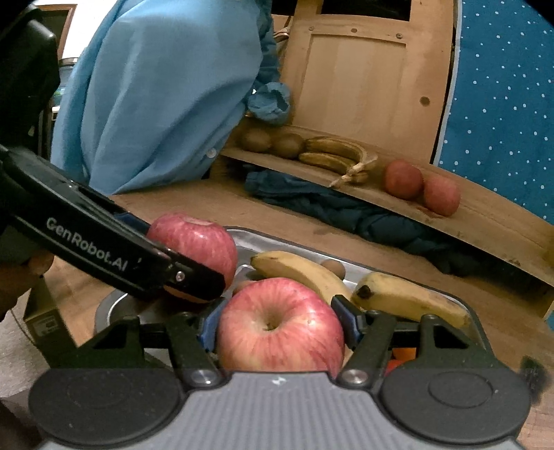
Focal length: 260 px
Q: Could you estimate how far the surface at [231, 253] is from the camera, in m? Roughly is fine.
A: Around 0.17 m.
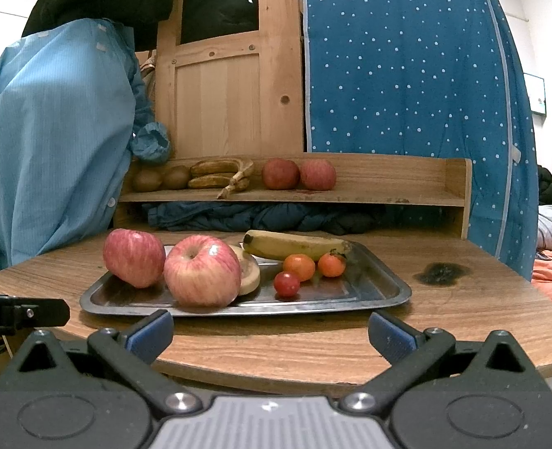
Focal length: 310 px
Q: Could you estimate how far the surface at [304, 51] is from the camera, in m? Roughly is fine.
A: Around 0.56 m.
